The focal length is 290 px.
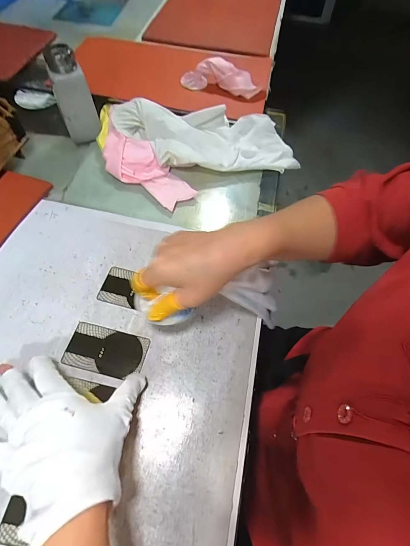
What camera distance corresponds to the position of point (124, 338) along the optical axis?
0.328m

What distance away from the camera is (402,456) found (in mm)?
149

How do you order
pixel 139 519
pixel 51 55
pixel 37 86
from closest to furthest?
pixel 139 519
pixel 51 55
pixel 37 86

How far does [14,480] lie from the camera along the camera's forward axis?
21.6cm

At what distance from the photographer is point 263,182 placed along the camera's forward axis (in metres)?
0.477

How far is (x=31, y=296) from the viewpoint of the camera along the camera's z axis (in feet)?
1.137

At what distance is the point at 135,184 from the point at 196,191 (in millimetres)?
96

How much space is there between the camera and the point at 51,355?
12.34 inches

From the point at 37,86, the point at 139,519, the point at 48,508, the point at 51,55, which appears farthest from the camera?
the point at 37,86

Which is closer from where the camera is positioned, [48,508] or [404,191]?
[48,508]

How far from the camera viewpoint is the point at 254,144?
488 mm

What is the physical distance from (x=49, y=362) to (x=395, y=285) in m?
0.310

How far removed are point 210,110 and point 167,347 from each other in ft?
1.288

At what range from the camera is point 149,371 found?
311mm

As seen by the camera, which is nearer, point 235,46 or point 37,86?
point 37,86

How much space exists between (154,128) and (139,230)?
19.6cm

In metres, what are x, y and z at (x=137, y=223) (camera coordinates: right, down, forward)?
(-0.097, -0.070, 0.413)

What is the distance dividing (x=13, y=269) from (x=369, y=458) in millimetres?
405

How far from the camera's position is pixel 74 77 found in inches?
16.81

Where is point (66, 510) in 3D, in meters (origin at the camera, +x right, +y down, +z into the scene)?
(-0.087, 0.148, 0.181)

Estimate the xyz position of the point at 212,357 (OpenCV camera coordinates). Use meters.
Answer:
(0.008, 0.094, 0.321)

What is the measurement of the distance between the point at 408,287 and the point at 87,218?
385 millimetres

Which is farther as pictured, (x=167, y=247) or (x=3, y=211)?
(x=3, y=211)
